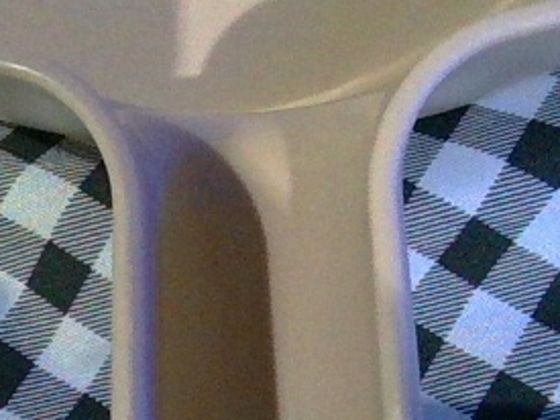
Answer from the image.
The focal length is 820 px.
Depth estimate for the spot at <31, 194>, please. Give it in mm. 149 mm
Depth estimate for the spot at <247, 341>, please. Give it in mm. 96 mm
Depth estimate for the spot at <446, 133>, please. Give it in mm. 153 mm
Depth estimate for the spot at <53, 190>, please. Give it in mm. 149 mm
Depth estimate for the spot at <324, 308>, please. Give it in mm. 93 mm
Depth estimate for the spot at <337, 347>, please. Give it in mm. 90 mm
